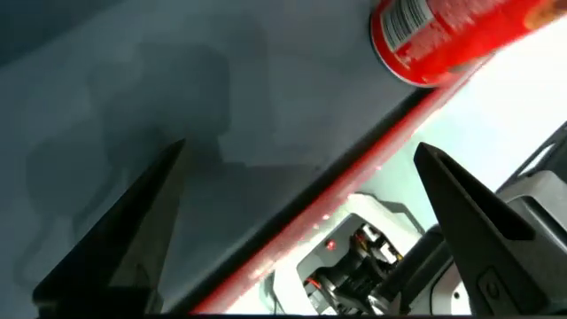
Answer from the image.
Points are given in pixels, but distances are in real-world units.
The spot at pixel column 444, row 183 and the spot at pixel column 474, row 21 are 7.9 centimetres apart.
From the camera's viewpoint, the closer of the spot at pixel column 474, row 21 and the spot at pixel column 444, row 183 is the spot at pixel column 444, row 183.
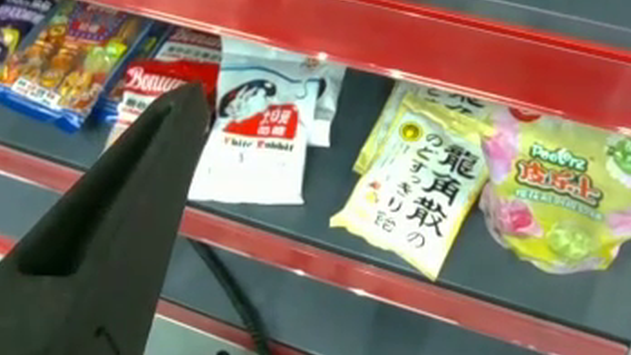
The spot at pixel column 193, row 259 and the spot at pixel column 294, row 216 are 48.3 centimetres apart.
From the camera's viewpoint, the closer of the spot at pixel column 374, row 96 and the spot at pixel column 555, row 49 is the spot at pixel column 555, row 49.
